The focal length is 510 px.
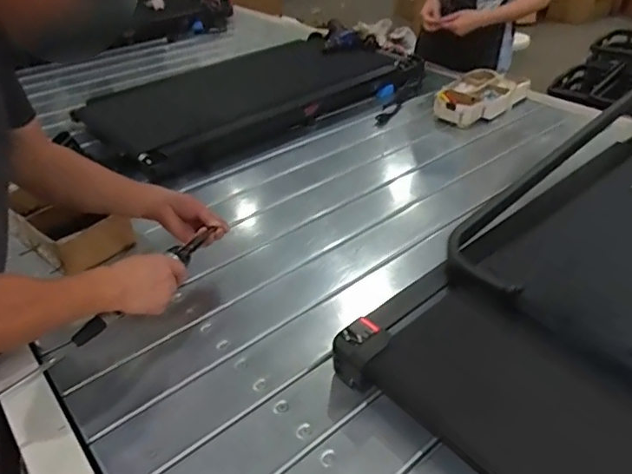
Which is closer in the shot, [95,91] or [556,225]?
[556,225]

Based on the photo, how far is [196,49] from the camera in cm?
262.1

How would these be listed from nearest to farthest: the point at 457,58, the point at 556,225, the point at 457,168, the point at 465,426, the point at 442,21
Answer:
the point at 465,426 < the point at 556,225 < the point at 457,168 < the point at 442,21 < the point at 457,58

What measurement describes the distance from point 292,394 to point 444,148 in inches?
37.54

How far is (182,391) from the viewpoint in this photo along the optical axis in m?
0.76

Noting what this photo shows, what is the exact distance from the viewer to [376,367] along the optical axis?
0.72 m

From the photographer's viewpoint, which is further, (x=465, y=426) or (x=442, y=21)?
(x=442, y=21)

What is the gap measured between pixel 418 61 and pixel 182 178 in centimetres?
104.2

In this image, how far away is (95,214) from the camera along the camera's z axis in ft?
3.31

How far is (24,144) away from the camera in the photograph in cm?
81.8

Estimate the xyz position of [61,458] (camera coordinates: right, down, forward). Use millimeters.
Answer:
(-344, 299, 693)

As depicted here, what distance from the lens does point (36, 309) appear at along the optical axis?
1.939 ft

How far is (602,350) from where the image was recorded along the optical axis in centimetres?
68.3

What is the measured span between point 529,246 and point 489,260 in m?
0.08

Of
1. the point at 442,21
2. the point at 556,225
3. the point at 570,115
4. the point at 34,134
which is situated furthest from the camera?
the point at 442,21

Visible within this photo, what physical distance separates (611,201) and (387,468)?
27.44 inches

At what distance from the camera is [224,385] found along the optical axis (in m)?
0.76

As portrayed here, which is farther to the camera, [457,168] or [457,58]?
[457,58]

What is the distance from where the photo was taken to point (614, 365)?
2.208ft

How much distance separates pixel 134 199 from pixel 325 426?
1.948 feet

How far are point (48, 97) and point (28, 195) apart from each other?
0.98 meters

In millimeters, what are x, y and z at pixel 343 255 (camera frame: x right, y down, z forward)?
(55, 37, 1032)

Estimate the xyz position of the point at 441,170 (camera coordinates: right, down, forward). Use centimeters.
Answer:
(33.6, -17.8, 137.7)
